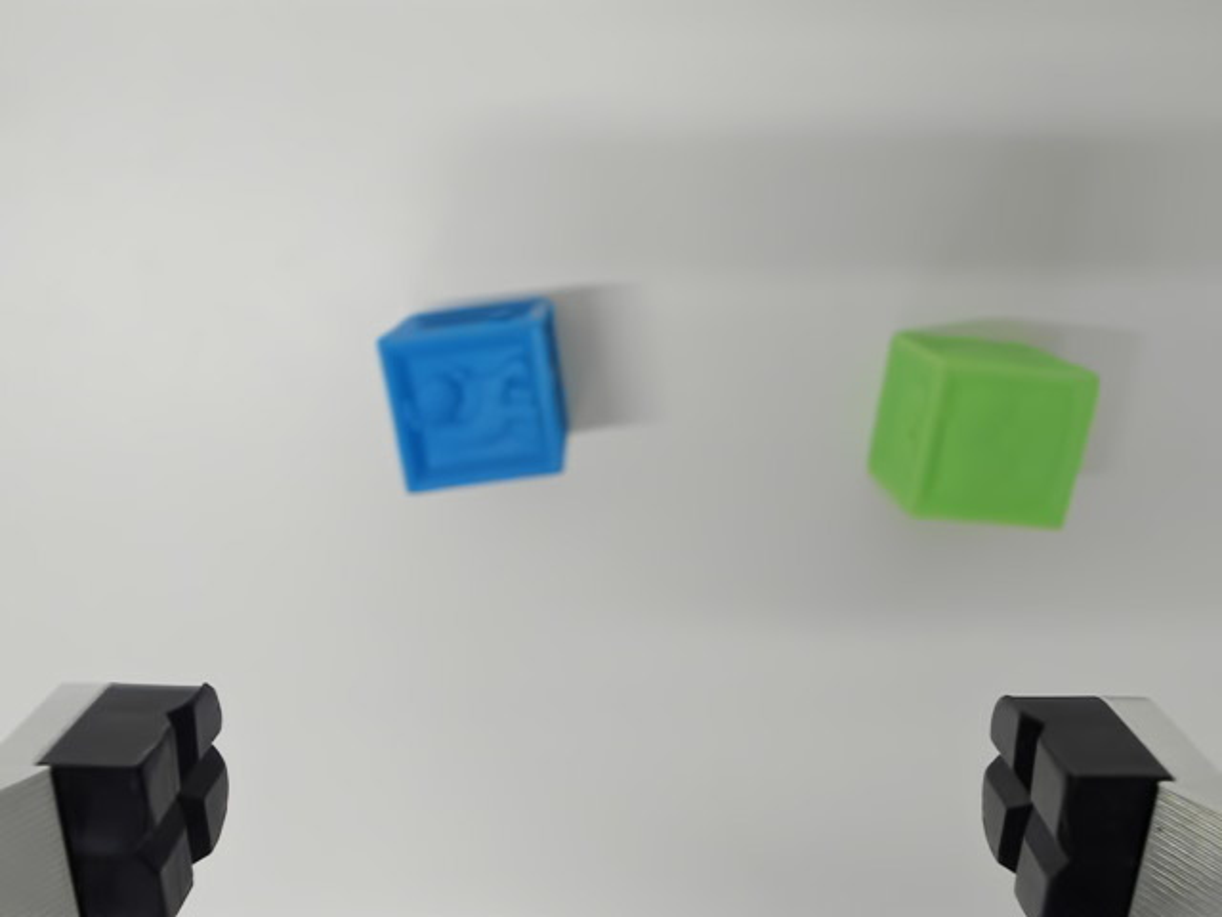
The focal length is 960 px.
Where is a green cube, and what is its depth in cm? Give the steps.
Position in the image: (978, 426)
Edge pixels: (874, 414), (1085, 449)
Size in pixels = √((1085 - 874)² + (449 - 414)²) = 214 px
Actual size ≈ 7.5 cm
Distance from the camera = focal length × actual size / size in pixels = 960 × 7.5 / 214 = 33.6 cm
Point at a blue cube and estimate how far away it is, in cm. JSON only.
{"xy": [474, 392], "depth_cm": 32.3}
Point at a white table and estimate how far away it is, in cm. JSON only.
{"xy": [611, 153], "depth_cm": 34.9}
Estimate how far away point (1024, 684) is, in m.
0.41
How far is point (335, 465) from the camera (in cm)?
37.7
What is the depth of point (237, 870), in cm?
42.5
